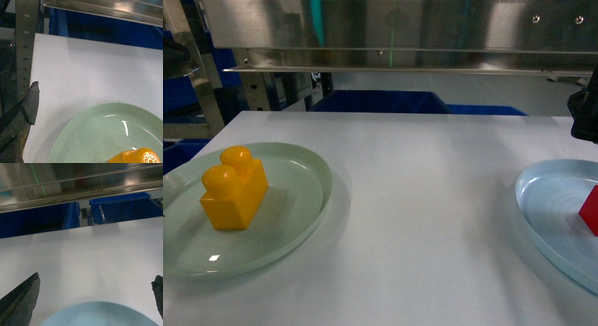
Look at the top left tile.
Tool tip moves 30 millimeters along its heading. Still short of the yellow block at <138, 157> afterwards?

nope

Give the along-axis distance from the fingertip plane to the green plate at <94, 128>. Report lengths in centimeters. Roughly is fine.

approximately 7 centimeters

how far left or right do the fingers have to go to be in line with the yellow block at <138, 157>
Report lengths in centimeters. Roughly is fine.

right by 3 centimeters

